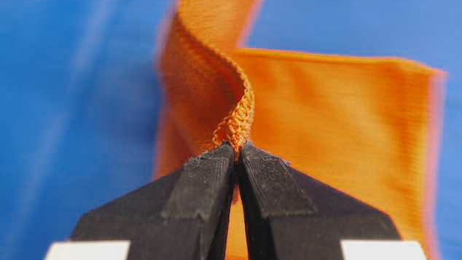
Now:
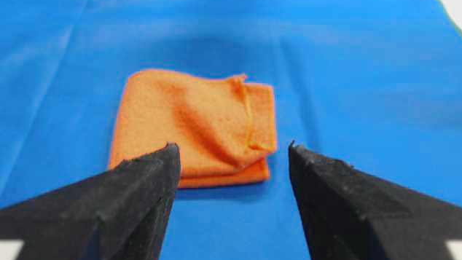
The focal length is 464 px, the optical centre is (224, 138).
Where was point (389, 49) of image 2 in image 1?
out of view
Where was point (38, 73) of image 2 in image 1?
out of view
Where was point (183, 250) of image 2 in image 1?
out of view
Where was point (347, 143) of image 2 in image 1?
out of view
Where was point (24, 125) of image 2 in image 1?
[61, 105]
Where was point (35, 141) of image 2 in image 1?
[76, 140]
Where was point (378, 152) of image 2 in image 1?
out of view
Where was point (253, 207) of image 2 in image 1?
out of view
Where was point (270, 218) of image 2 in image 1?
out of view
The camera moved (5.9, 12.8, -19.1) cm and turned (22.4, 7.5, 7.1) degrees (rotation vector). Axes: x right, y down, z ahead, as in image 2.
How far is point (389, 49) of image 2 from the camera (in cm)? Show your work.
Match in image 1: out of view, so can't triangulate
Estimated depth ≈ 58.8 cm
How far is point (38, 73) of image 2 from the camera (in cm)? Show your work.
Match in image 1: out of view, so can't triangulate
Estimated depth ≈ 55.2 cm
